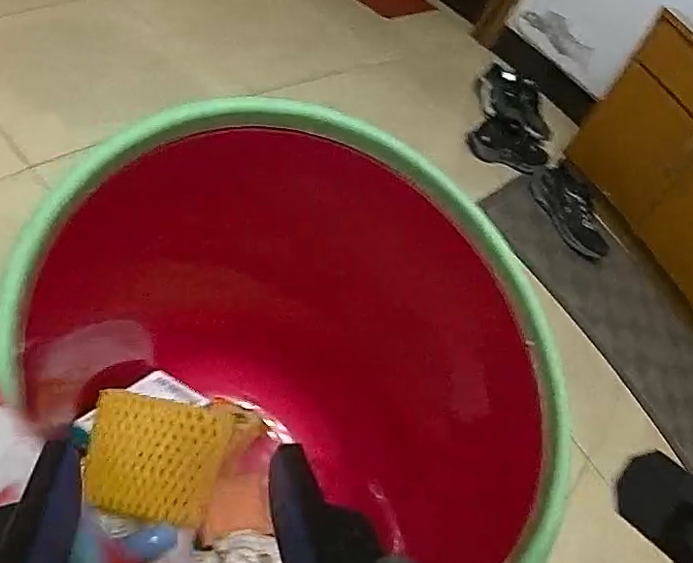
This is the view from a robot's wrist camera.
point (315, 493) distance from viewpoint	101 millimetres.
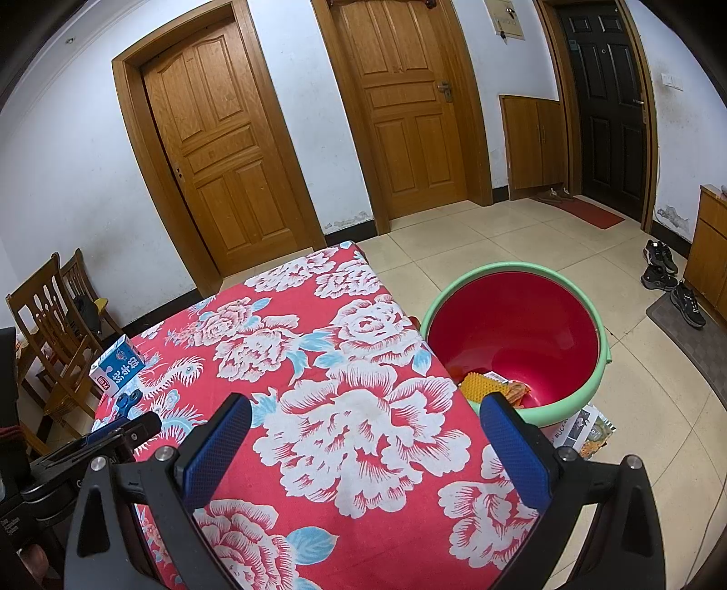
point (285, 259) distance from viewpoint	1955 millimetres.
